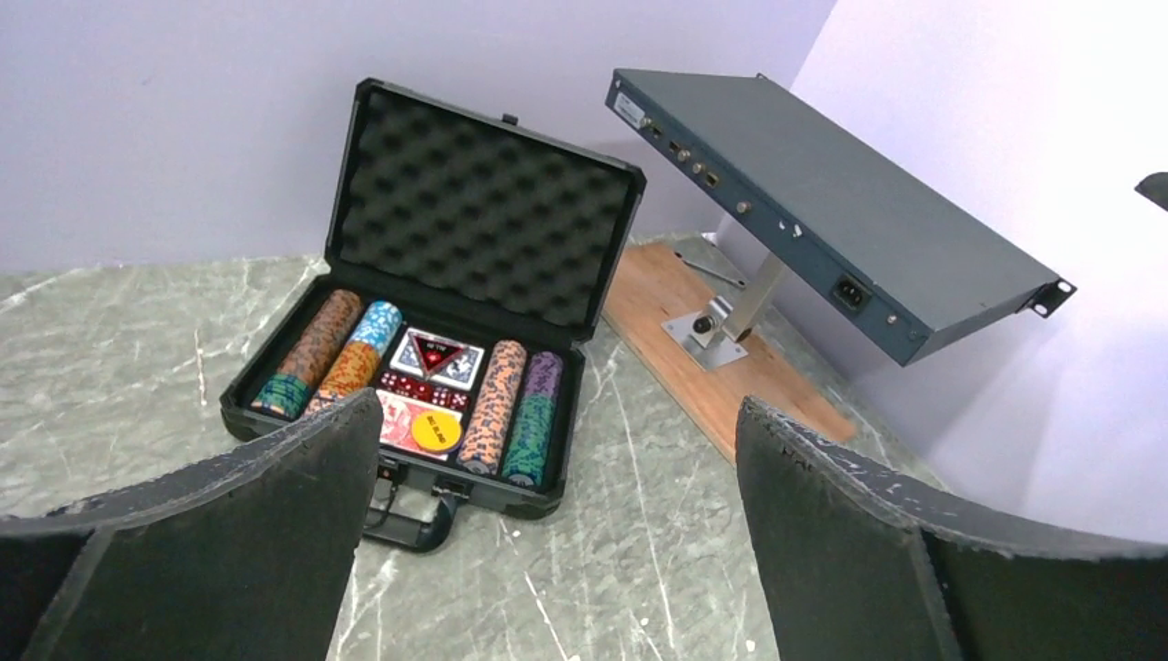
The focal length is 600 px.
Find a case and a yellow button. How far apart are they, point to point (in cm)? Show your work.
Case: at (484, 212), depth ~ 67.5 cm
Yellow button: at (435, 430), depth ~ 58.5 cm
Gap in the image plane ~ 23.4 cm
Depth gap = 67.5 - 58.5 = 9.0 cm
Straight-line distance = sqrt(gap in the image plane**2 + depth gap**2) = sqrt(23.4**2 + 9.0**2) = 25.1 cm
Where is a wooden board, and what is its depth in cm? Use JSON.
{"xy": [659, 292], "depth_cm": 91.6}
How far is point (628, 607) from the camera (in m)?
0.55
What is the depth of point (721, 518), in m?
0.65
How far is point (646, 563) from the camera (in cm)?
58.7
